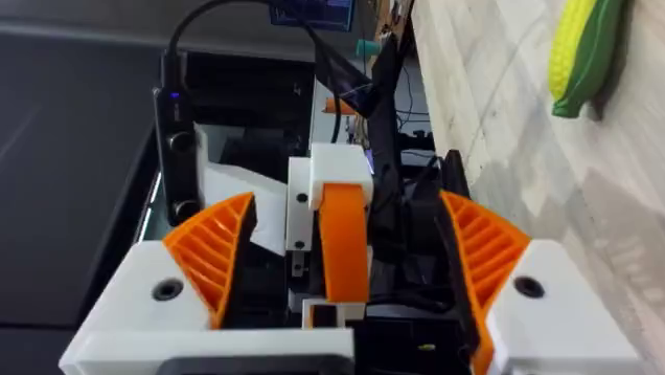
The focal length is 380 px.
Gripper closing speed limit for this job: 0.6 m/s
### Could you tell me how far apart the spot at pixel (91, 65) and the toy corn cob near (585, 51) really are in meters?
3.67

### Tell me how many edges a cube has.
12 edges

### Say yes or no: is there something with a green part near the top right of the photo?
Yes, there is.

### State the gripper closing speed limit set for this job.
0.6 m/s

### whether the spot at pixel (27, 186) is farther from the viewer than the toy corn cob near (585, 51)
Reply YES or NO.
YES

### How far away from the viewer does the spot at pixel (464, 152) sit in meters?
0.45

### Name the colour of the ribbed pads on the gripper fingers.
The ribbed pads are orange.

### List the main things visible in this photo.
A toy corn cob, a light wood-look surface, white and orange gripper fingers, black cables and a dark device with knobs are in view.

